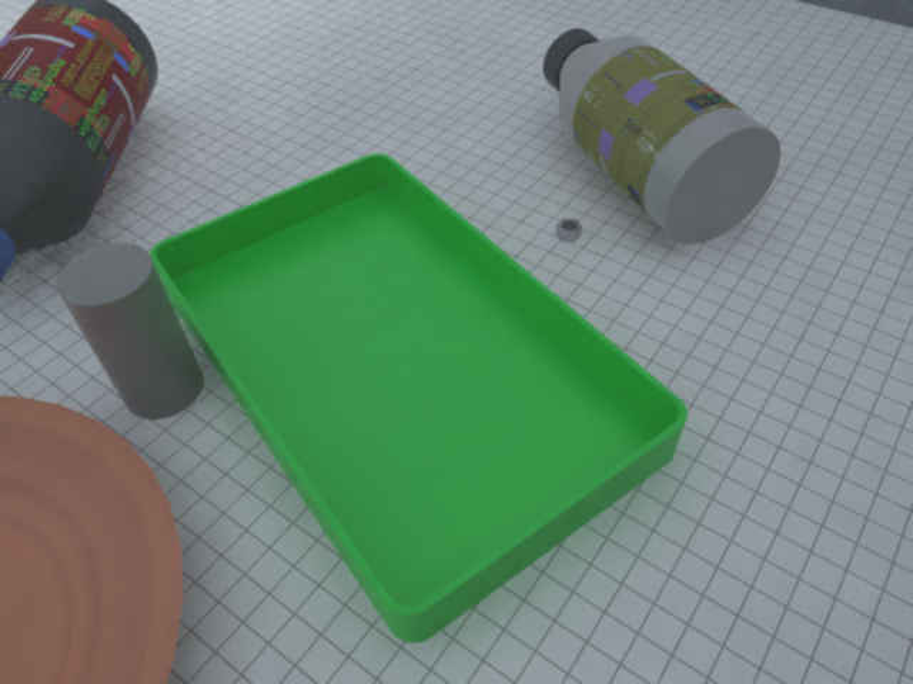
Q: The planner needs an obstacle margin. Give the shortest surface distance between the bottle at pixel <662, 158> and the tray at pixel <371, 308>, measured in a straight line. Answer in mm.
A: about 60 millimeters
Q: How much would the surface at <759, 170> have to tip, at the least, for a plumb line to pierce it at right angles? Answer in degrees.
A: about 90°
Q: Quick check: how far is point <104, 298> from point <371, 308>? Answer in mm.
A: about 99 millimeters
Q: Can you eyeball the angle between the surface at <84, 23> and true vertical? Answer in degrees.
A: about 60°
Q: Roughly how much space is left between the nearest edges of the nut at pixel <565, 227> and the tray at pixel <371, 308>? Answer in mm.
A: about 37 millimeters
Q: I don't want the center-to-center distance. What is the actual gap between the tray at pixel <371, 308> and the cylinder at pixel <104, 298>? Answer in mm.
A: about 4 millimeters
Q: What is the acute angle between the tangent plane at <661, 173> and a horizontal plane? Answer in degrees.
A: about 69°
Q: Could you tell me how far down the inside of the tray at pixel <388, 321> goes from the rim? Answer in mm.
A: about 17 millimeters
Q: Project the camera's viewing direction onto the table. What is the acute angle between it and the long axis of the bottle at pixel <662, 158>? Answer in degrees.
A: about 23°
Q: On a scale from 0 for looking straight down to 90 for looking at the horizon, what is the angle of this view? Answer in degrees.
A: about 42°
